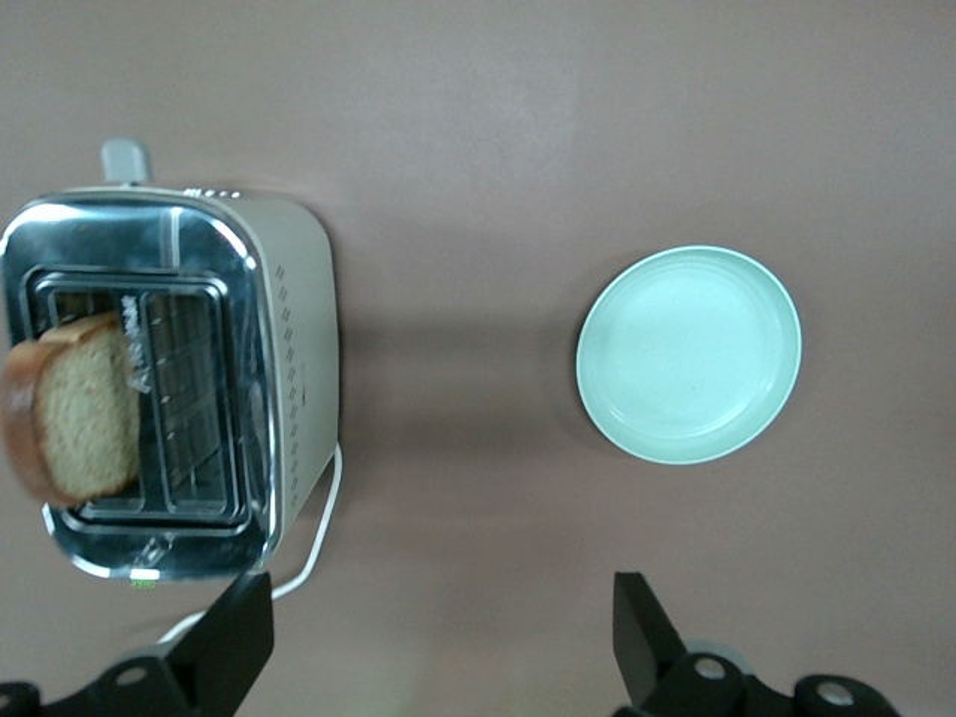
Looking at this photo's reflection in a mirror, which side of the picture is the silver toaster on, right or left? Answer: right
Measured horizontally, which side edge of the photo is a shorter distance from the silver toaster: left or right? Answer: left
